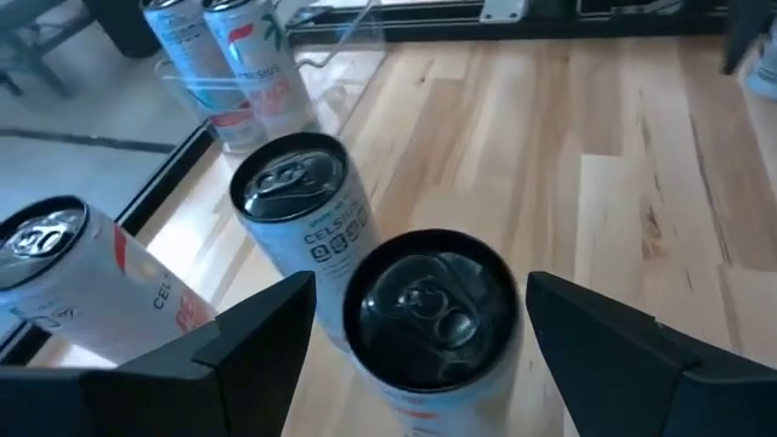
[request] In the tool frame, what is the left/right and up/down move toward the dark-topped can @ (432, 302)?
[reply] Right 0.2 cm, down 0.8 cm.
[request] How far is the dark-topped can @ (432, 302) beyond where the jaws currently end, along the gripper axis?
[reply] 0.7 cm.
